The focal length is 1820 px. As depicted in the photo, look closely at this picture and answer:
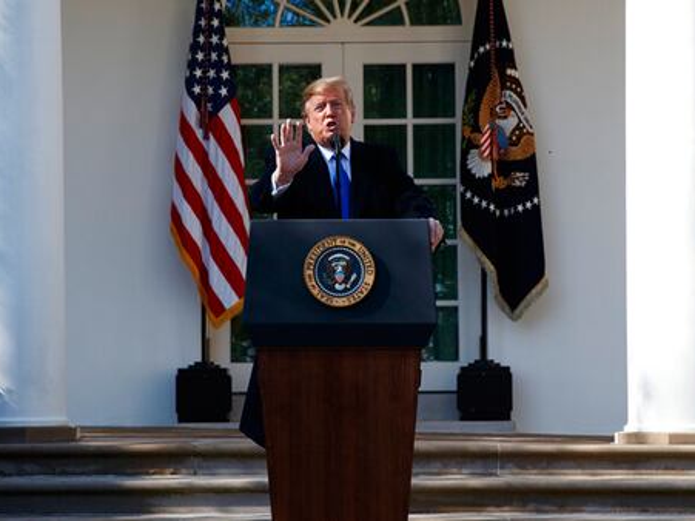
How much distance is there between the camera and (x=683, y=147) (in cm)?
1017

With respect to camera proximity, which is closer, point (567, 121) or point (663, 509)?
point (663, 509)

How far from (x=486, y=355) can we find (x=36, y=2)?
461cm

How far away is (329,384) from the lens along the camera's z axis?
6559 millimetres

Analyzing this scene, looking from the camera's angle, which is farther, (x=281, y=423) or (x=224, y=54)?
(x=224, y=54)

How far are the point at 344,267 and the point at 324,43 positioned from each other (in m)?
7.64

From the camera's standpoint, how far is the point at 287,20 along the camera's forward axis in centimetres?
1400

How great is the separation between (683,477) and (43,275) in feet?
12.4

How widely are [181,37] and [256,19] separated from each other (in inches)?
24.6

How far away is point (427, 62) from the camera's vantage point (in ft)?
45.6

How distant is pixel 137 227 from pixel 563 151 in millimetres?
3232

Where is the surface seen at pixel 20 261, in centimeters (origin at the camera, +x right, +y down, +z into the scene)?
(-186, 0, 1039)

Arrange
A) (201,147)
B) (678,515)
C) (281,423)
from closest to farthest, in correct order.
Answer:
(281,423)
(678,515)
(201,147)

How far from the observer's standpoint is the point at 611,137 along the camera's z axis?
1367 cm

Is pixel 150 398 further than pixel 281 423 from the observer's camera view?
Yes

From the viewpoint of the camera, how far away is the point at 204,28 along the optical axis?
13.4m

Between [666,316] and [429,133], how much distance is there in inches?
162

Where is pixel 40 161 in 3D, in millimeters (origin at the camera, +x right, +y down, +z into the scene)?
(-1764, -572, 10502)

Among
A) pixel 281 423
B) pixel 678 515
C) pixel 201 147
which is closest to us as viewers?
pixel 281 423

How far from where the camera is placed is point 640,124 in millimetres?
10327

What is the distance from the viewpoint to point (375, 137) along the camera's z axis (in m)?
13.9

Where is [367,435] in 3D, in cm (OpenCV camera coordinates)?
(7, 63, 657)

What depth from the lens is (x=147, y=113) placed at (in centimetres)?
1370
